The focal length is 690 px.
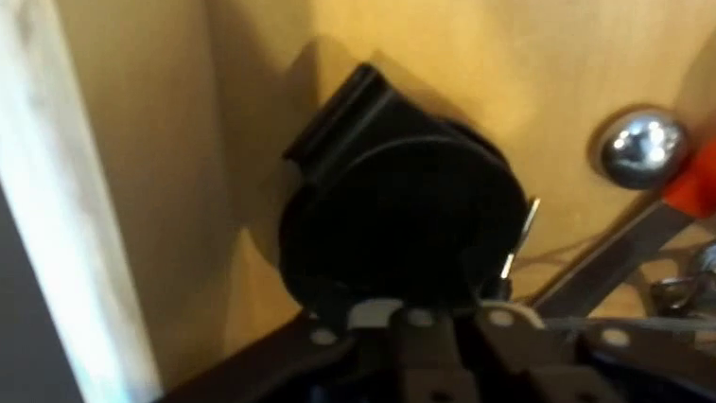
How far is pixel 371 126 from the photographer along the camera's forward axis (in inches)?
6.00

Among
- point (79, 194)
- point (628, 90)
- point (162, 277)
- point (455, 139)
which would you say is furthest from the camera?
point (628, 90)

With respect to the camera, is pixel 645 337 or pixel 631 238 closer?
pixel 645 337

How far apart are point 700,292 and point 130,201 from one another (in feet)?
0.56

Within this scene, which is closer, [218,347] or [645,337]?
[645,337]

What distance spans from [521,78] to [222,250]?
0.271ft

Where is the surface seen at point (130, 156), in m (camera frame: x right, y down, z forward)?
(-0.032, -0.006, 0.095)

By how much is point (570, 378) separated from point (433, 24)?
90mm

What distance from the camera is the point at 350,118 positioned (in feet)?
0.51

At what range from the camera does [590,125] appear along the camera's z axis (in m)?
0.18

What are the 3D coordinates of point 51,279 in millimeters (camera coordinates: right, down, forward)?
(-41, 10, 90)

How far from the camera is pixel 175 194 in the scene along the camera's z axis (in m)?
0.12

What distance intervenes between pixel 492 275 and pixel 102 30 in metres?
0.11

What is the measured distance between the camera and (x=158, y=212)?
4.26 inches

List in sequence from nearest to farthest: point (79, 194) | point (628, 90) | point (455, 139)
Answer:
point (79, 194)
point (455, 139)
point (628, 90)

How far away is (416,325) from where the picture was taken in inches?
4.89

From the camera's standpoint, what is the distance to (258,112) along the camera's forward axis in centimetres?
17.1

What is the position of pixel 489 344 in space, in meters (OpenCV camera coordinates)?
(0.022, 0.024, 0.120)

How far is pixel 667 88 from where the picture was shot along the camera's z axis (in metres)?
0.17

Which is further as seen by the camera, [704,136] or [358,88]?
[704,136]

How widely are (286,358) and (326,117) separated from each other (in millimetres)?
64

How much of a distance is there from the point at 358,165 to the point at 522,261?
0.07 meters

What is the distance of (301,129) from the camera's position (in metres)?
0.17
